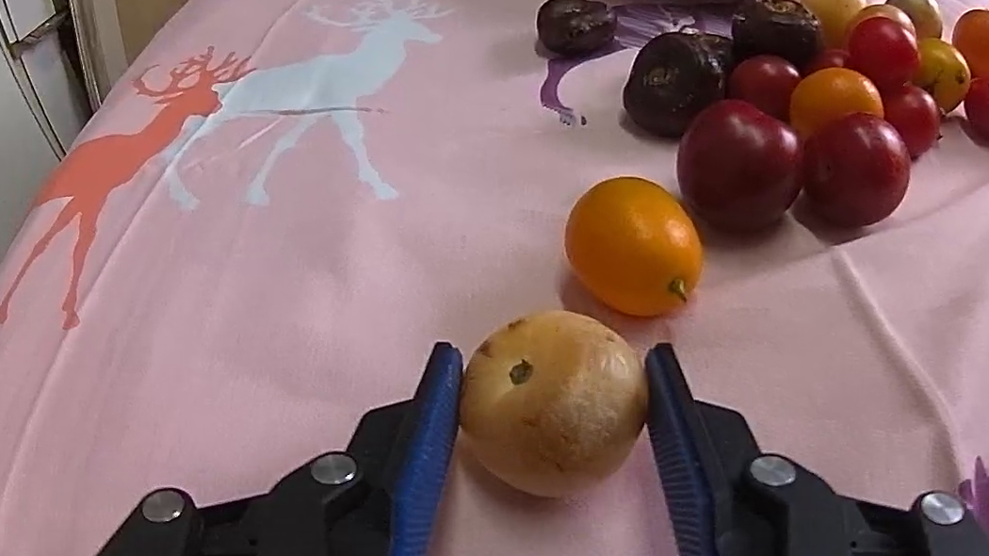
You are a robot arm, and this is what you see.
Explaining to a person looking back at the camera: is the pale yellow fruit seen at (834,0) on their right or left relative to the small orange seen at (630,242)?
Left
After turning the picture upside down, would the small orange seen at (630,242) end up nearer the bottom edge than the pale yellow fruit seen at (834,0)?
No
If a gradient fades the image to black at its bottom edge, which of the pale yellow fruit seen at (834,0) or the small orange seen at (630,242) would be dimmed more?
The small orange
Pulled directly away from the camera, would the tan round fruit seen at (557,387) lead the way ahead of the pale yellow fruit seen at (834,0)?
No
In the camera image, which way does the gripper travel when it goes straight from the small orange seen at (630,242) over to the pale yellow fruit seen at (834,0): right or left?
Right
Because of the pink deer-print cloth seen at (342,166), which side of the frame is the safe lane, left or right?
Right
